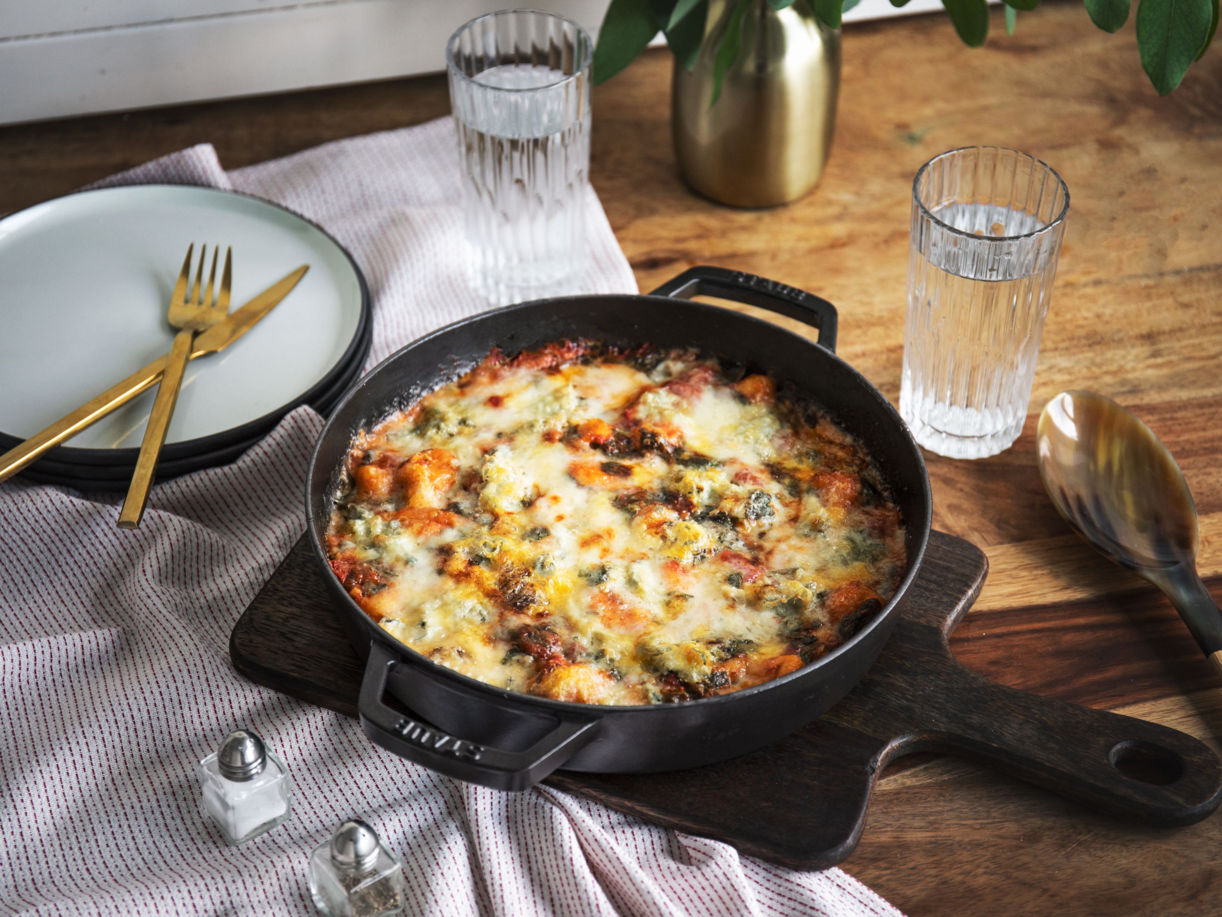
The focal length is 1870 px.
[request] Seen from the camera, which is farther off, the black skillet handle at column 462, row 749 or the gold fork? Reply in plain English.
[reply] That's the gold fork.
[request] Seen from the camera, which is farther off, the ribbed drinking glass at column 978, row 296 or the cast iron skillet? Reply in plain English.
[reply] The ribbed drinking glass is more distant.
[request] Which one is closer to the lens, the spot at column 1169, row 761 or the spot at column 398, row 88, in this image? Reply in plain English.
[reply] The spot at column 1169, row 761 is closest.
